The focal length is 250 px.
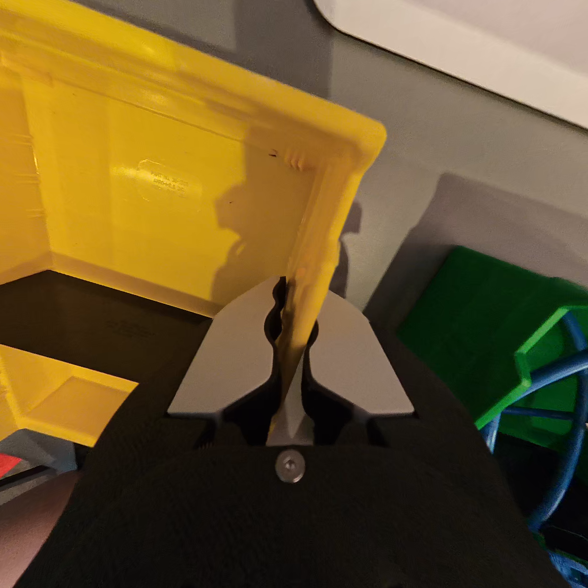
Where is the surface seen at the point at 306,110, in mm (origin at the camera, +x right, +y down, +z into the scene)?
(3, -46, 62)

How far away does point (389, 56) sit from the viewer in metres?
0.126

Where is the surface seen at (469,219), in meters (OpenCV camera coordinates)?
(0.111, -0.047, 0.156)

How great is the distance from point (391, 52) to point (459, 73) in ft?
0.116

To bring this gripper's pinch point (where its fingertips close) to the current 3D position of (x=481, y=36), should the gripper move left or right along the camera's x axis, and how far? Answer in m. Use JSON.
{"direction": "right", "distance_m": 0.090}

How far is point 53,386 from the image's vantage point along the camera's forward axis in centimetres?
23.9

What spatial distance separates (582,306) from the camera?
0.074 metres

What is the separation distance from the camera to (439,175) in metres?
0.147

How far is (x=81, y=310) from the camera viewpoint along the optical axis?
17.2cm

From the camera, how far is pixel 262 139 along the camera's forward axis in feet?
0.448

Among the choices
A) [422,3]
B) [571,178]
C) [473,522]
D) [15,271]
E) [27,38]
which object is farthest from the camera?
[15,271]

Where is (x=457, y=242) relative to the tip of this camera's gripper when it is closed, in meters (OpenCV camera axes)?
(0.109, -0.027, 0.017)

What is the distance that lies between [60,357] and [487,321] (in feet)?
0.735

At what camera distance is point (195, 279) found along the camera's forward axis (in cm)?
19.2

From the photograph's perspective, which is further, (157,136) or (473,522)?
(157,136)

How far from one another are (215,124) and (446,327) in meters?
0.171

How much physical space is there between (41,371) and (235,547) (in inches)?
11.22

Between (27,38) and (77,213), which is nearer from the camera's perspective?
(27,38)

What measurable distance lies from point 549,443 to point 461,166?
0.262 meters

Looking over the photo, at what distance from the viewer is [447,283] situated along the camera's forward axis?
0.152 meters

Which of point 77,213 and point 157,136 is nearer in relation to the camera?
point 157,136

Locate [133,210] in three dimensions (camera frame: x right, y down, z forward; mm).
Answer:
(-112, -58, 173)

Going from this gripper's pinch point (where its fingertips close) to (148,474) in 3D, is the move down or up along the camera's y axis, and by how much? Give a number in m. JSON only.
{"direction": "down", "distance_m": 0.044}

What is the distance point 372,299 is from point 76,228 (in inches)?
8.92

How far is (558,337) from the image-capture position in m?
0.182

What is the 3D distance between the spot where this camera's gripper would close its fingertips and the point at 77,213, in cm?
16.5

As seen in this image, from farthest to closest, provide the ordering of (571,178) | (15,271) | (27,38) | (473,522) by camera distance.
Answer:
(15,271) > (571,178) > (27,38) > (473,522)
